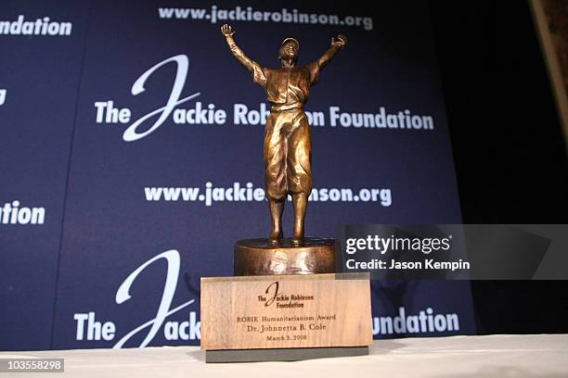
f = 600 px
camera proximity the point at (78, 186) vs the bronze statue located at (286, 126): bronze statue located at (286, 126)
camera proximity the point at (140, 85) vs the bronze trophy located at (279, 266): bronze trophy located at (279, 266)
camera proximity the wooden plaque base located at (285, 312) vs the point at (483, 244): wooden plaque base located at (285, 312)
